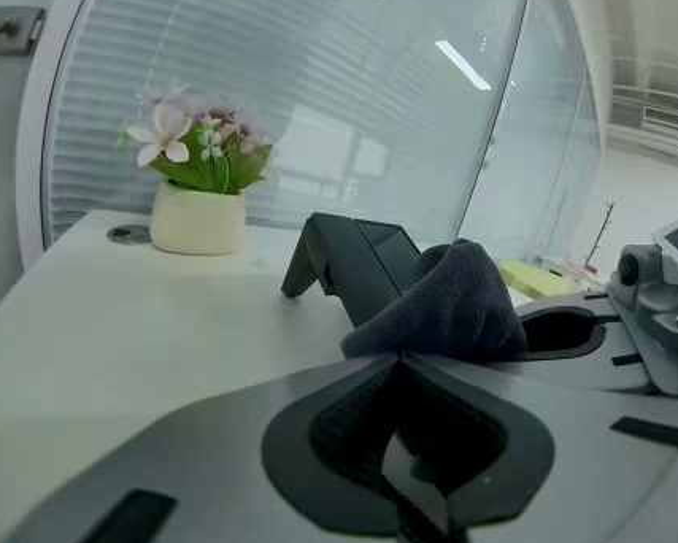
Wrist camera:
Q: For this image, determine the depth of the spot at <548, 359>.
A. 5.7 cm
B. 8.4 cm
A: B
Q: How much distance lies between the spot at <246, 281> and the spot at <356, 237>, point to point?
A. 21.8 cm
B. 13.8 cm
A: B
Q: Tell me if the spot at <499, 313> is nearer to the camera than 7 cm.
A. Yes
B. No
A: B
